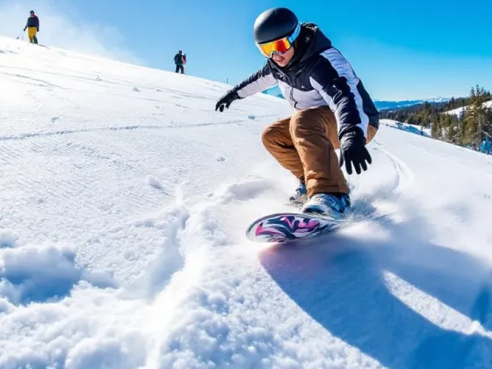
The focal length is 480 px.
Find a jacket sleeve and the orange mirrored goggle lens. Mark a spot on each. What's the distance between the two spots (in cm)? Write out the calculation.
Jacket sleeve: pixel (339, 90), depth ≈ 259.9 cm
Orange mirrored goggle lens: pixel (278, 45), depth ≈ 275.8 cm
Offset in the image plane ≈ 41.7 cm
Depth offset = 275.8 − 259.9 = 15.9 cm
Straight-line distance = √(offset in the image plane² + depth offset²) = √(41.7² + 15.9²) = 44.6 cm
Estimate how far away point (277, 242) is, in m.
2.110
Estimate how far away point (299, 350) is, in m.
1.482
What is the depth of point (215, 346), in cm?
142.3
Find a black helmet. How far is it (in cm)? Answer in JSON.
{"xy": [274, 25], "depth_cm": 273.5}
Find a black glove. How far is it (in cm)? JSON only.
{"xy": [354, 151], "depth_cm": 232.8}
